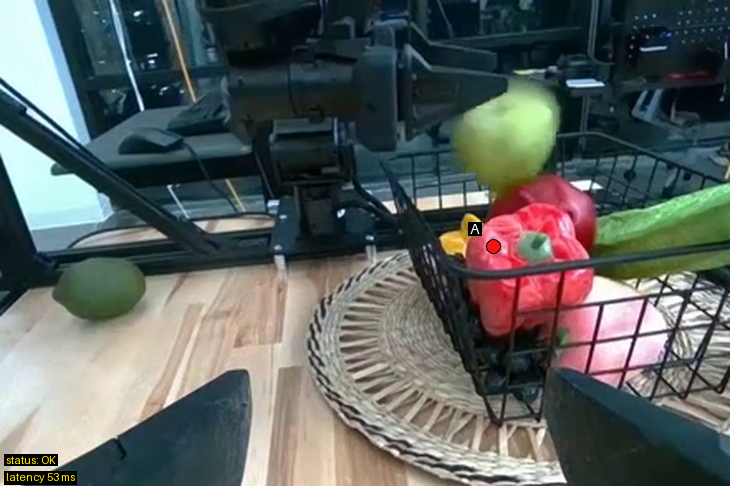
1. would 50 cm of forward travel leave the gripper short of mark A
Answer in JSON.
{"result": false}
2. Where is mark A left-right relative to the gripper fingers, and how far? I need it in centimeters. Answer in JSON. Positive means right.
{"right_cm": 7.0}
